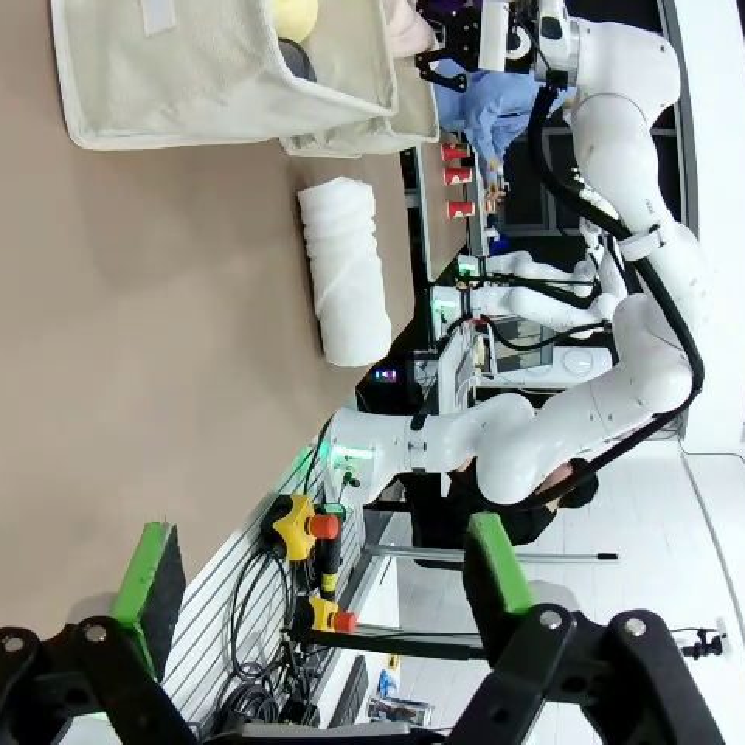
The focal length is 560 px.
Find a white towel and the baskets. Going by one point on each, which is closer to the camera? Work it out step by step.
White towel: at (343, 277), depth: about 59.6 cm
Baskets: at (208, 86), depth: about 25.9 cm
Depths: 25.9 < 59.6
Closer to the camera: baskets
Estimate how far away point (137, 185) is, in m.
0.351
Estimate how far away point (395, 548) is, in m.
1.325
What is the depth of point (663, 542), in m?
2.915
